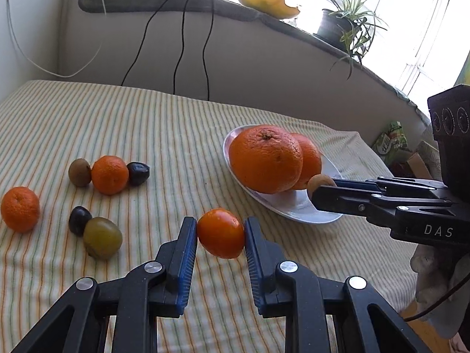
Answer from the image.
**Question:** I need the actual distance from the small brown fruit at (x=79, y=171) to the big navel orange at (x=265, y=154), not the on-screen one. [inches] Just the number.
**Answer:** 6.8

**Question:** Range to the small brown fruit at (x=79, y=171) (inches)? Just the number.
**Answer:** 7.4

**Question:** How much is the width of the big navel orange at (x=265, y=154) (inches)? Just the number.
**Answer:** 2.7

